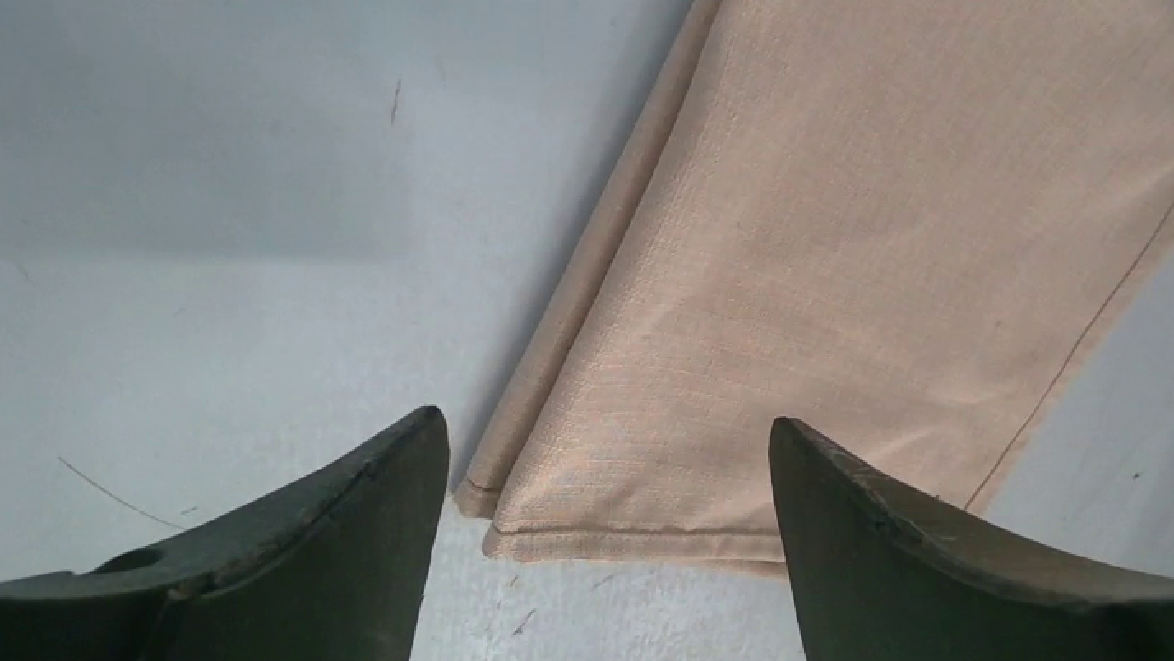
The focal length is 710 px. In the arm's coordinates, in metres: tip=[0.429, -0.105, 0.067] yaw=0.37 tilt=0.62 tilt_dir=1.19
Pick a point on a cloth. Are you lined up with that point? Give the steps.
Cloth: at (942, 129)
Going straight down, the gripper lands at: (516, 336)
Gap right in the picture: about 0.148 m
Gap up in the picture: about 0.047 m
Picture right, in the arm's axes = (cos(yaw), sin(yaw)) = (cos(0.37), sin(0.37)) = (0.932, 0.362)
Picture up, in the arm's axes = (-sin(yaw), cos(yaw)) = (-0.362, 0.932)
Move = gap right * picture right + gap up * picture up = 0.148 * (0.932, 0.362) + 0.047 * (-0.362, 0.932) = (0.121, 0.097) m
Target = tip + move = (0.429, -0.105) + (0.121, 0.097) = (0.550, -0.008) m
Length of the move = sqrt(0.121^2 + 0.097^2) = 0.155 m
Lined up (within 0.02 m)? 0.155 >= 0.02, so no
